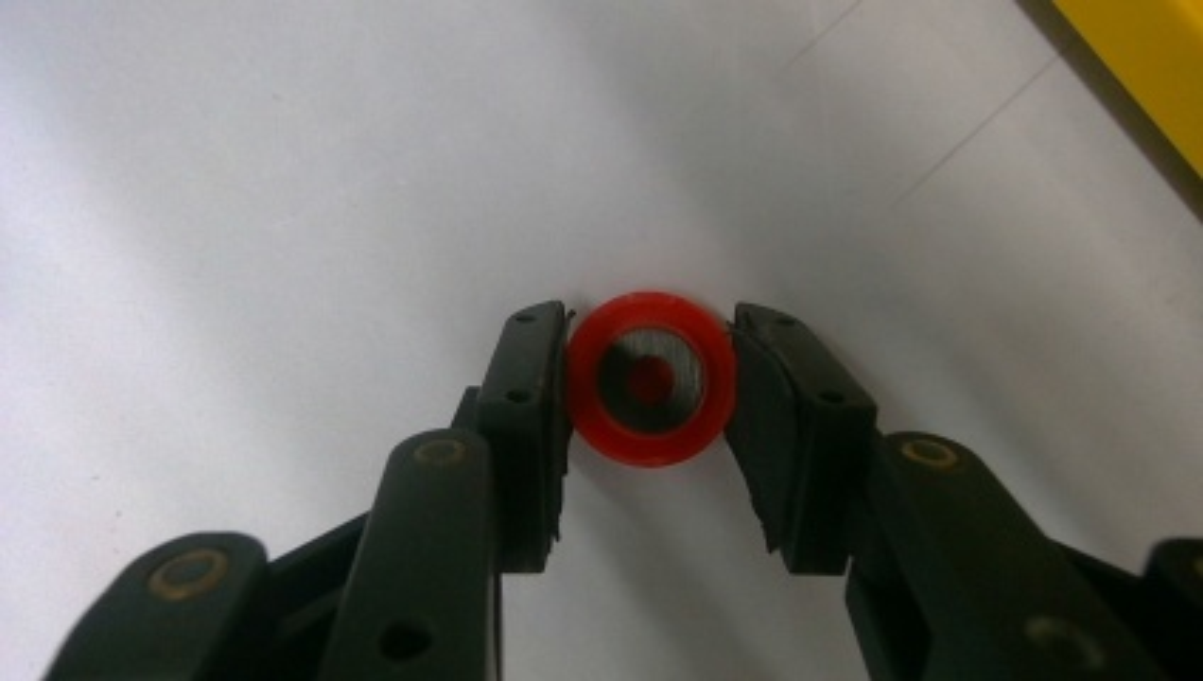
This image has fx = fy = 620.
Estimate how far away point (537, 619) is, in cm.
11.2
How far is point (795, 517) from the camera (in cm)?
7.7
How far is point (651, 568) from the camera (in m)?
0.11
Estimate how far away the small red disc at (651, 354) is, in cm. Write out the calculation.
True size ≈ 2.5 cm
Opposite edges: (651, 293), (651, 466)
Size in pixels = 466 - 293 = 173 px
Depth = focal length × true size / size in pixels = 620 × 2.5 / 173 = 9.0 cm
